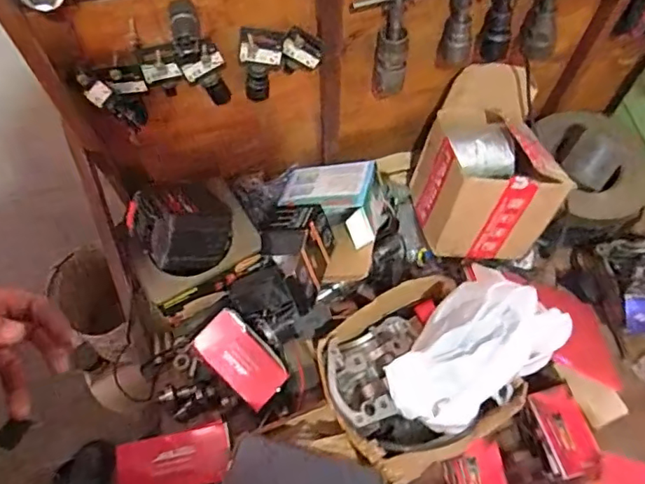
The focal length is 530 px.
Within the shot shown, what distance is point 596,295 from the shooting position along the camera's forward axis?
81.0cm

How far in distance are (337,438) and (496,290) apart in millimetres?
245

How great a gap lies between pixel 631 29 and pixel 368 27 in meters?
0.385

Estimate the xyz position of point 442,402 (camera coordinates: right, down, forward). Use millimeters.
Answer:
(134, 179, 593)

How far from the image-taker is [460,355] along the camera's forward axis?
1.889 ft

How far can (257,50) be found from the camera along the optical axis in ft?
2.037

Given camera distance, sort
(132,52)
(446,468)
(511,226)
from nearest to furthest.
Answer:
(132,52) → (446,468) → (511,226)

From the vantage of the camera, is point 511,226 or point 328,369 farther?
point 511,226

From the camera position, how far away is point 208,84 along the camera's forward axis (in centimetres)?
65.6

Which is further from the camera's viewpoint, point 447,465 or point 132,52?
point 447,465

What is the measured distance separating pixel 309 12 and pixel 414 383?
43.4 centimetres

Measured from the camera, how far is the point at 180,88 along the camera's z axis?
2.178ft

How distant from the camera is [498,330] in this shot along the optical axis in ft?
1.833

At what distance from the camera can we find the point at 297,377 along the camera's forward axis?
72.5 centimetres

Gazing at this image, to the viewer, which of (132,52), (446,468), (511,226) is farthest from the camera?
(511,226)

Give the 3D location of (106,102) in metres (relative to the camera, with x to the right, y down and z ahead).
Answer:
(-0.255, -0.165, 0.617)

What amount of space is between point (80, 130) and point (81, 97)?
50mm

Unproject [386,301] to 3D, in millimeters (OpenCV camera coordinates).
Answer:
(84, 77, 694)

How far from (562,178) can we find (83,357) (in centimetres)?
98.2

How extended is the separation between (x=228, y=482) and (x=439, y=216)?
1.447 ft

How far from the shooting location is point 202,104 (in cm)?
69.6

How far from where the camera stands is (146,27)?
22.42 inches
